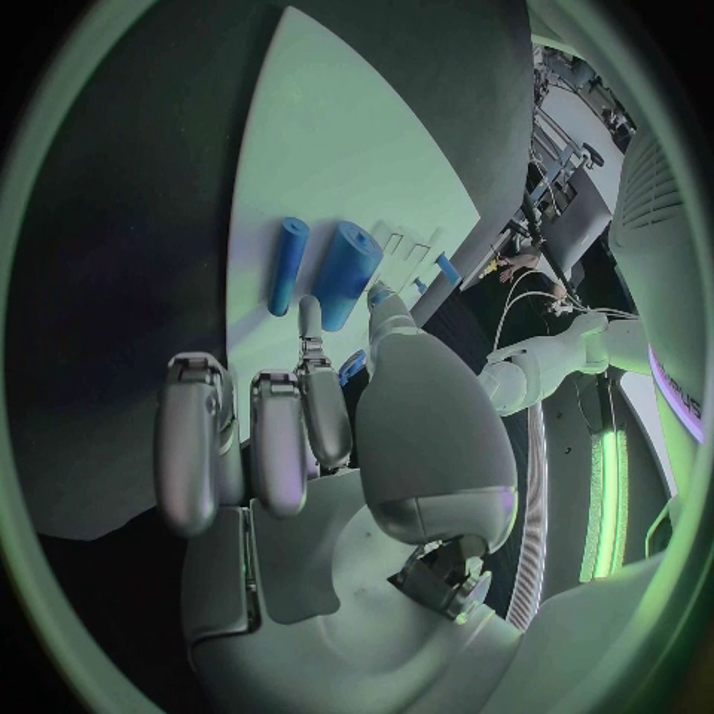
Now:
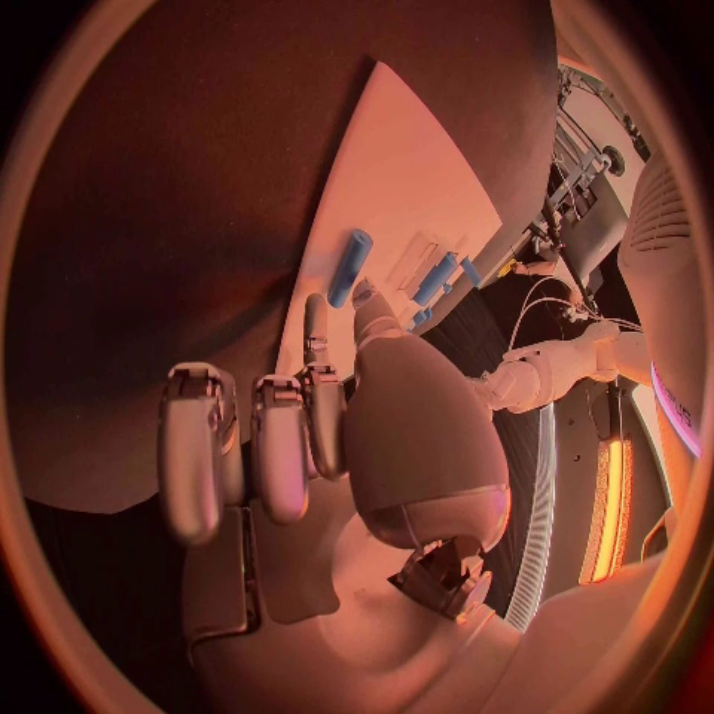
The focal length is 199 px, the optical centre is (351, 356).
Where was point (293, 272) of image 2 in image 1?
[224, 278]
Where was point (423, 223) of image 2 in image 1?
[384, 212]
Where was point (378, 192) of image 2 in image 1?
[315, 171]
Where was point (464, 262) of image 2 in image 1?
[441, 260]
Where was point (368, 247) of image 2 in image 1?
[304, 238]
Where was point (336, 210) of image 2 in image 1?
[261, 196]
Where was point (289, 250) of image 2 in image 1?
[212, 251]
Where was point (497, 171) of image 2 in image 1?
[470, 154]
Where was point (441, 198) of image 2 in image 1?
[403, 181]
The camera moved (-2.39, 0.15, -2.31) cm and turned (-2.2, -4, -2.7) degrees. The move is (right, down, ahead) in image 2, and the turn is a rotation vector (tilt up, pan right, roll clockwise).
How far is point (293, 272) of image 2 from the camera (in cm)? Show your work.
Same point in image 1: (224, 278)
Lens distortion: too large to triangulate
Estimated depth ≈ 11.8 cm
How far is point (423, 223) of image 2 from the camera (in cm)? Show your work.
Same point in image 1: (384, 212)
Lens distortion: too large to triangulate
Estimated depth ≈ 15.1 cm
